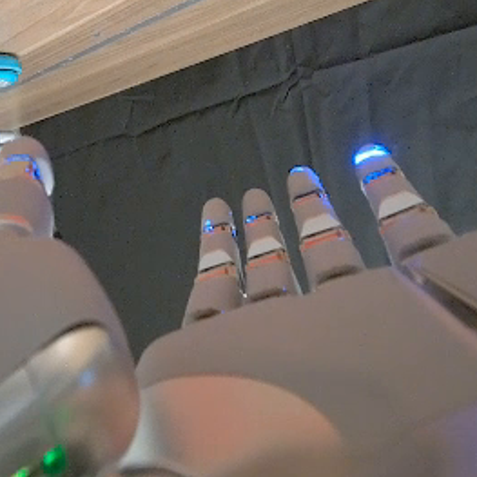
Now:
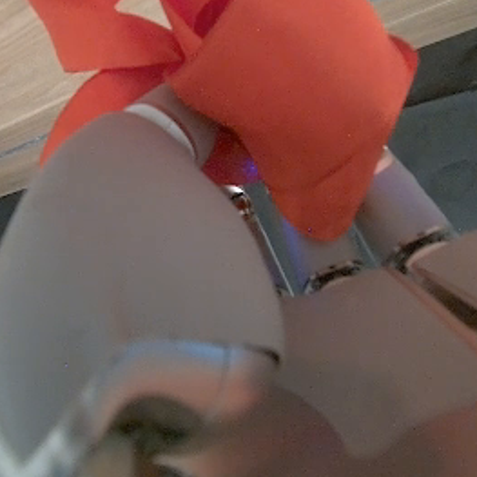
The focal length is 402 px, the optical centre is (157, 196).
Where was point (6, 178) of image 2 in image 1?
[48, 98]
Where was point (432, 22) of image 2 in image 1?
out of view
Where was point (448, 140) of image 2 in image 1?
out of view
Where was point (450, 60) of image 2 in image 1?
out of view
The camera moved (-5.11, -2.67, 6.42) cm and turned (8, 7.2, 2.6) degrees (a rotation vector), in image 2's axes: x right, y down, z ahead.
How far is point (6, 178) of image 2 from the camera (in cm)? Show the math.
Match in image 1: (48, 98)
Lens distortion: small, but non-square pixels can throw off triangulation
Depth ≈ 68.9 cm
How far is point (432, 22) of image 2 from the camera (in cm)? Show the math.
Match in image 1: out of view, so can't triangulate
Depth ≈ 45.6 cm
